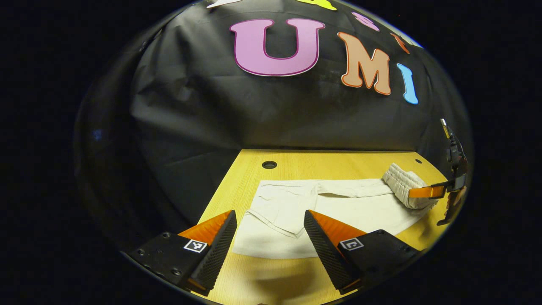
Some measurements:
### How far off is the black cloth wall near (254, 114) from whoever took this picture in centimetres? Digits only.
48.5

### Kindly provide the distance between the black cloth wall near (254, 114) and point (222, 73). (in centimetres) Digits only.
21.6

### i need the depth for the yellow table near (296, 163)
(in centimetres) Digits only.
51.5

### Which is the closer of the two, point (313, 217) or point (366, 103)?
point (313, 217)

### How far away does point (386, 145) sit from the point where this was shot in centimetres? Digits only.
53.9

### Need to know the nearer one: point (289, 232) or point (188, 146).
point (289, 232)

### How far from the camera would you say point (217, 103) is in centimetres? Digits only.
44.4

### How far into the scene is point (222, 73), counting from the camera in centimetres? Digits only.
36.7

